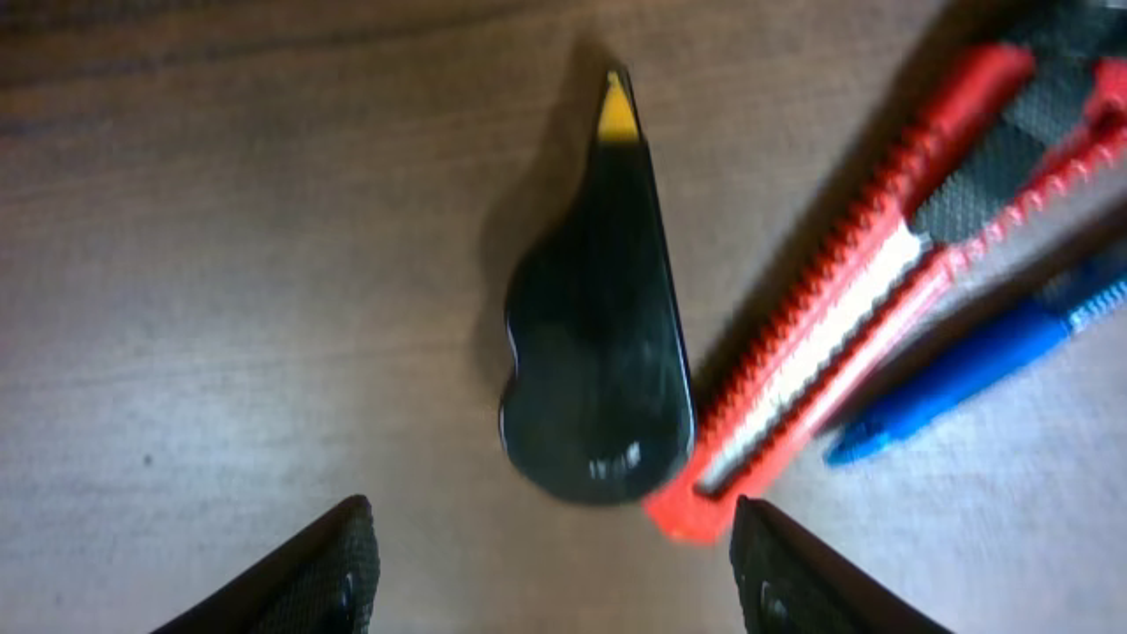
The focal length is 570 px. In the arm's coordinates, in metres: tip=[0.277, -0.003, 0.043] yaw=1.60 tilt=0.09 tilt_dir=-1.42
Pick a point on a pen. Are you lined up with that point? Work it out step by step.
Pen: pixel (1082, 293)
Spot straight below the gripper: (573, 397)
Gap right in the picture: about 0.106 m
Gap up in the picture: about 0.026 m
Picture right, in the arm's axes = (cos(yaw), sin(yaw)) = (cos(1.60), sin(1.60)) = (-0.029, 1.000)
Picture up, in the arm's axes = (-sin(yaw), cos(yaw)) = (-1.000, -0.029)
Move = gap right * picture right + gap up * picture up = 0.106 * (-0.029, 1.000) + 0.026 * (-1.000, -0.029) = (-0.029, 0.105) m
New position = tip + move = (0.277, -0.003) + (-0.029, 0.105) = (0.248, 0.102) m
Length of the move = sqrt((-0.029)^2 + 0.105^2) = 0.109 m
Lined up (within 0.02 m)? 0.109 >= 0.02, so no
